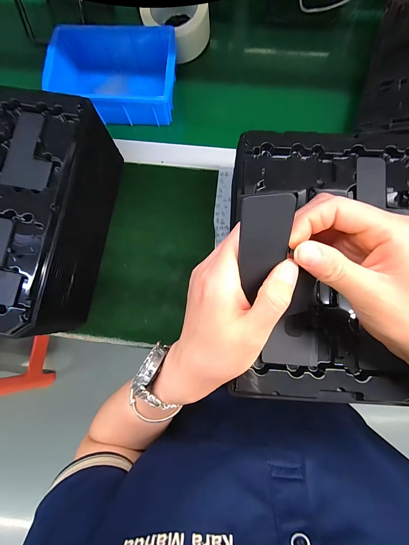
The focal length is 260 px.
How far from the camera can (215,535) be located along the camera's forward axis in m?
0.174

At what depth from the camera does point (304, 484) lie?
0.202m

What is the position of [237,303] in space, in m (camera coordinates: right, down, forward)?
(0.022, 0.021, 0.167)

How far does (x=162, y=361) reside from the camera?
22.8 centimetres

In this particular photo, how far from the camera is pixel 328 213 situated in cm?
16.0

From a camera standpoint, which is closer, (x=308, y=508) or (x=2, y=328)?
(x=308, y=508)

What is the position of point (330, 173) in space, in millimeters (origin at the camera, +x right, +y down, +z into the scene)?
(143, -113, 290)

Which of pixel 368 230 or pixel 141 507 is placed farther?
pixel 141 507

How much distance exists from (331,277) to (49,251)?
11.46 inches

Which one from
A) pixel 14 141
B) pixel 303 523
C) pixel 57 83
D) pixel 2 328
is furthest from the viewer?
pixel 57 83

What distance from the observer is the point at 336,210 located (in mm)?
158

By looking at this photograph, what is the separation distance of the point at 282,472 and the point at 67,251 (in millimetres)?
326

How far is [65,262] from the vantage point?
0.324 meters

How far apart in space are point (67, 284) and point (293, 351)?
11.46 inches

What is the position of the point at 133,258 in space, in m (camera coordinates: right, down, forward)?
(-0.116, -0.022, 0.417)

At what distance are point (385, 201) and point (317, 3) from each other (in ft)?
1.449

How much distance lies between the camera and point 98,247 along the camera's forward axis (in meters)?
0.401

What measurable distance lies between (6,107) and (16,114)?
12mm

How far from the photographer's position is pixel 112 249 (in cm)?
41.5

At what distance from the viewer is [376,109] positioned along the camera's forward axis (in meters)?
0.388

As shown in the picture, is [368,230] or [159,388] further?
[159,388]

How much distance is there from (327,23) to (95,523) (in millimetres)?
744

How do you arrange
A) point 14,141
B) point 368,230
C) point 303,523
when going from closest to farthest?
1. point 368,230
2. point 303,523
3. point 14,141
